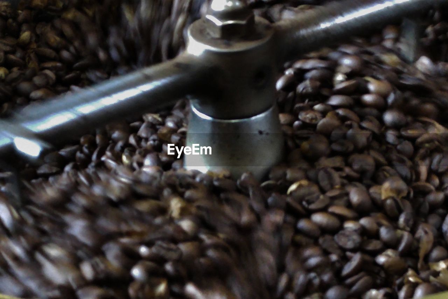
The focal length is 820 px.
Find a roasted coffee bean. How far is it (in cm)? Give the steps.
Pixel: (348, 240)
Endpoints: (334, 236), (361, 243)
Apparent span = √((361 - 334)² + (243 - 236)²) = 28 px
True span ≈ 1.1 cm
Depth = focal length · true span / apparent span = 820 · 1.1 / 28 = 32.2 cm
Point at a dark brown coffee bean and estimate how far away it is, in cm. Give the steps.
Pixel: (145, 270)
Endpoints: (131, 273), (161, 269)
Apparent span = √((161 - 131)² + (273 - 269)²) = 30 px
True span ≈ 1.1 cm
Depth = focal length · true span / apparent span = 820 · 1.1 / 30 = 30.1 cm
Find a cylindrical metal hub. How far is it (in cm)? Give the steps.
Pixel: (235, 102)
Endpoints: (236, 35), (236, 176)
Apparent span = 176 - 35 = 141 px
True span ≈ 5.9 cm
Depth = focal length · true span / apparent span = 820 · 5.9 / 141 = 34.3 cm
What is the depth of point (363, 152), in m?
0.362
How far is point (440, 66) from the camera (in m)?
0.409
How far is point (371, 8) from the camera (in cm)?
36.2
